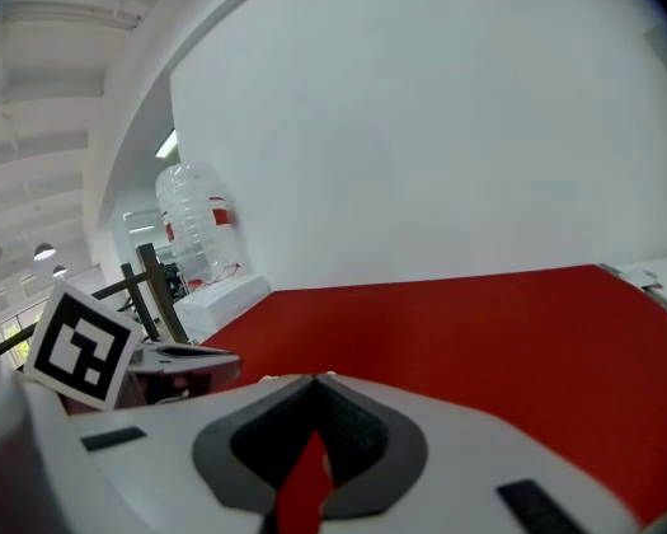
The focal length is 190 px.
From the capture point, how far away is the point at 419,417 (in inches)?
2.16

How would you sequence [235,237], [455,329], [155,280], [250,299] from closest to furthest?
[455,329]
[250,299]
[235,237]
[155,280]

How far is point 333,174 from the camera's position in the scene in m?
0.560

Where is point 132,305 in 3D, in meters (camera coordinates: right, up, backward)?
(-2.885, -0.523, -1.879)

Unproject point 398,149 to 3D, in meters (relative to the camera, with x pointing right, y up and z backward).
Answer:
(0.183, 0.323, -0.483)

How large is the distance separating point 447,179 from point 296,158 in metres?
0.455

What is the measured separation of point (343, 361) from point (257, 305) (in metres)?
0.453

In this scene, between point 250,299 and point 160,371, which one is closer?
point 160,371

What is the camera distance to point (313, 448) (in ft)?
0.545

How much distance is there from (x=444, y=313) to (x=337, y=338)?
0.234m

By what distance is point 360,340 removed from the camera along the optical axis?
362 millimetres

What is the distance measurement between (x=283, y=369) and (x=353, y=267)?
1.292 feet

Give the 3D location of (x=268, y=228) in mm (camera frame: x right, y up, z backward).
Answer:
(-241, 148, -689)

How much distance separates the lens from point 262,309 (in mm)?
607

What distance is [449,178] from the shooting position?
462 millimetres

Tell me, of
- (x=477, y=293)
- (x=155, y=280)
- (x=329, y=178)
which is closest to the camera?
(x=477, y=293)

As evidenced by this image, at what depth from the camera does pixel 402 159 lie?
48.8 centimetres

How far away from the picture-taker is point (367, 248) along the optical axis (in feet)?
1.942

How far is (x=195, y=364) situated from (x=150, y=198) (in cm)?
506.0

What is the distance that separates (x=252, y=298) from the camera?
2.206 feet

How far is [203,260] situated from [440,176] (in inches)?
31.13

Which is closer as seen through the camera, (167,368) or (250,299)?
(167,368)

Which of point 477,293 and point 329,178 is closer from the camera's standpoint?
point 477,293
